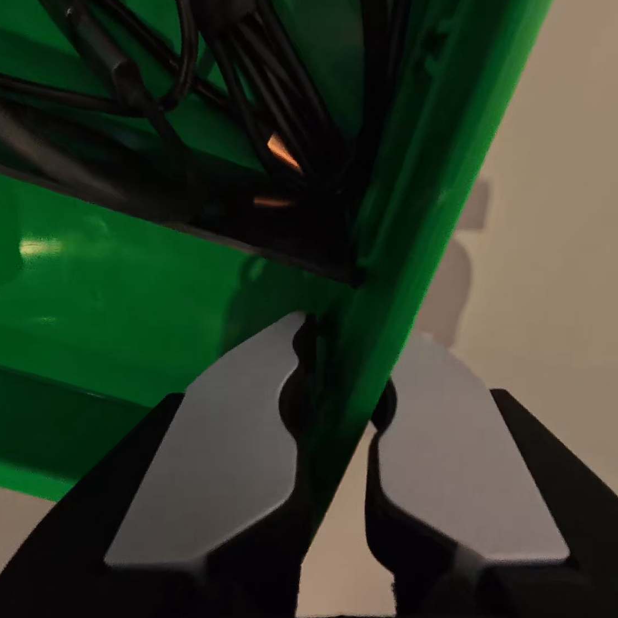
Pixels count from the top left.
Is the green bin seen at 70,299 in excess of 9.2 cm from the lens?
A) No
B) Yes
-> B
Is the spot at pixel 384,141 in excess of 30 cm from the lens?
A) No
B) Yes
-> A
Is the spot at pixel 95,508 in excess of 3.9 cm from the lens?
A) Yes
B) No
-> A
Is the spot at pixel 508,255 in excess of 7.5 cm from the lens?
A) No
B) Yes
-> B
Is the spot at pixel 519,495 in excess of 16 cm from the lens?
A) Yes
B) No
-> B
